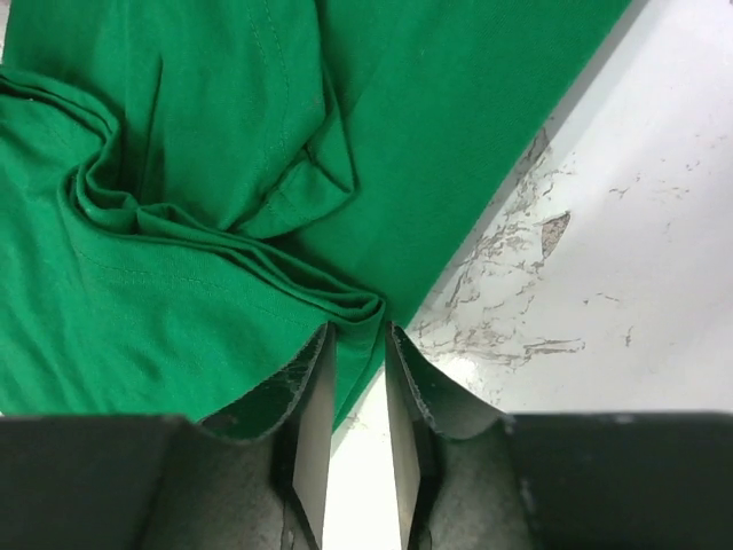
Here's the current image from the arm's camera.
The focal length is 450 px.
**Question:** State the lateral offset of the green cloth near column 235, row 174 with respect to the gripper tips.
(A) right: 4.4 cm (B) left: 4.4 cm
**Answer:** B

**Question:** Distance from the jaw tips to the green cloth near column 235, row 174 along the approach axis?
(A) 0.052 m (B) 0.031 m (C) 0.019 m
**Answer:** A

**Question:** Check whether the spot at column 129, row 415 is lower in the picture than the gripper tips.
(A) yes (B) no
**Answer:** A

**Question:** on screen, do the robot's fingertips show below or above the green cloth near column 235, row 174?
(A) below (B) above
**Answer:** A

